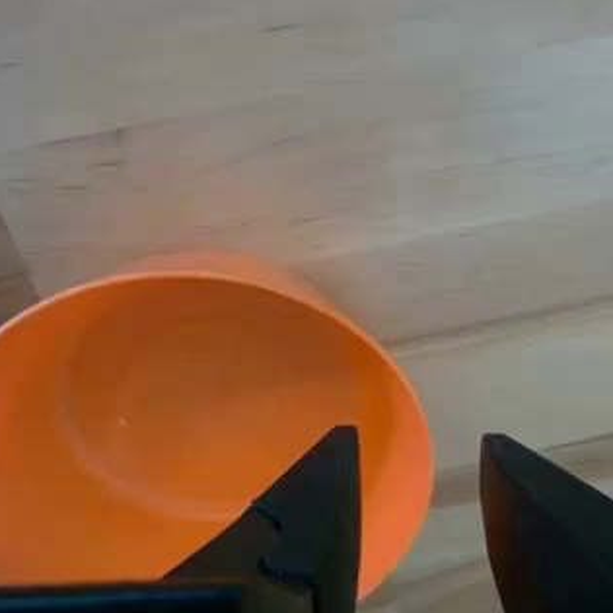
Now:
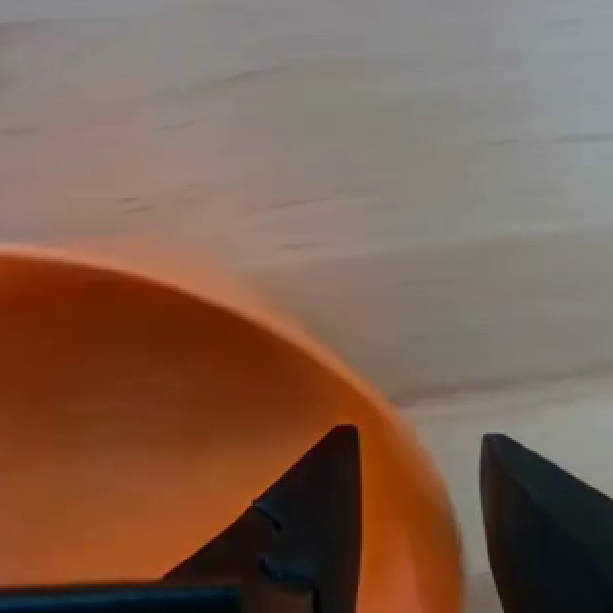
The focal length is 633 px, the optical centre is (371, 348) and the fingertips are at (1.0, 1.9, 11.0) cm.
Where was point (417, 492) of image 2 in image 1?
[408, 413]
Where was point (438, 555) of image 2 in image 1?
[427, 452]
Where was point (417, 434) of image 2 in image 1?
[412, 370]
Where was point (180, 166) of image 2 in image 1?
[240, 201]
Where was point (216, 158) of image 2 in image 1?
[265, 194]
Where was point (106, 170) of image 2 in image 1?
[193, 208]
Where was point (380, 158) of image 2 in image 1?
[376, 184]
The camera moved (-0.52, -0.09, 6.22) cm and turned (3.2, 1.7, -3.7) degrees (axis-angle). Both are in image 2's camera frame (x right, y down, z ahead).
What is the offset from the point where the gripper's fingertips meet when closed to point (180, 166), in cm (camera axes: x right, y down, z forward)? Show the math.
Same point in image 1: (240, 201)
Lens distortion: small
With the camera's turn undone = (240, 201) rotated by (-3.2, -1.7, 3.7) degrees = (231, 228)
Shift in y = 228 - 166 = 62 px
Pixels from centre = 228 - 348 = -120 px
Depth = (focal length × move down - pixels from centre × move ahead) / shift = (633 × (-0.09) - (-120) × 6.22) / 62 = (-56.97 - (-746.4)) / 62 = 689.43 / 62 = 11.1 cm
Right of the camera = (x - centre x) × depth / focal length = (180 - 371) × 11.1 / 633 = -3.3 cm
Down from the camera = (y - centre y) × depth / focal length = (166 - 348) × 11.1 / 633 = -3.2 cm
From the fingertips = (right, down, depth) - fingertips = (-3.3, -3.2, 11.1) - (1.0, 1.9, 11.0) = (-4.3, -5.1, 0.1) cm
Is that point where the fingertips would close? no
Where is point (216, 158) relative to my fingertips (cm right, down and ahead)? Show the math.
Same point in image 1: (265, 194)
Lens distortion: small
With the camera's turn undone = (265, 194) rotated by (-3.2, -1.7, 3.7) degrees = (256, 223)
Shift in y = 223 - 158 = 65 px
Pixels from centre = 223 - 348 = -125 px
Depth = (focal length × move down - pixels from centre × move ahead) / shift = (633 × (-0.09) - (-125) × 6.22) / 65 = (-56.97 - (-777.5)) / 65 = 720.53 / 65 = 11.1 cm
Right of the camera = (x - centre x) × depth / focal length = (216 - 371) × 11.1 / 633 = -2.7 cm
Down from the camera = (y - centre y) × depth / focal length = (158 - 348) × 11.1 / 633 = -3.3 cm
From the fingertips = (right, down, depth) - fingertips = (-2.7, -3.3, 11.1) - (1.0, 1.9, 11.0) = (-3.7, -5.2, 0.1) cm
Is that point where the fingertips would close? no
